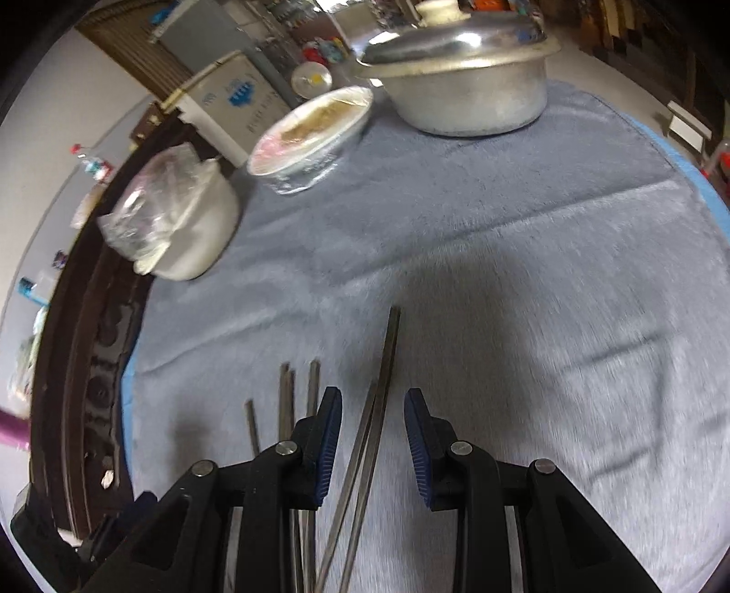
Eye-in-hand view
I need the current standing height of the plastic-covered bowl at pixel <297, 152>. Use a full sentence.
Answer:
As it sits, the plastic-covered bowl at pixel <297, 152> is 3.2 centimeters tall.
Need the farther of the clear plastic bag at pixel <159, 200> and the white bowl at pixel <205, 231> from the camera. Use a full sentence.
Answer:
Comparing the clear plastic bag at pixel <159, 200> with the white bowl at pixel <205, 231>, the object at greater depth is the white bowl.
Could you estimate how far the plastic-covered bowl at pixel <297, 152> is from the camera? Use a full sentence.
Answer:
From the lens, the plastic-covered bowl at pixel <297, 152> is about 28.7 centimeters away.
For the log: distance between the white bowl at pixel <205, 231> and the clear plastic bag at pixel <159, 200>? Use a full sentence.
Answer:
The white bowl at pixel <205, 231> and the clear plastic bag at pixel <159, 200> sit about 7.4 centimeters from each other.
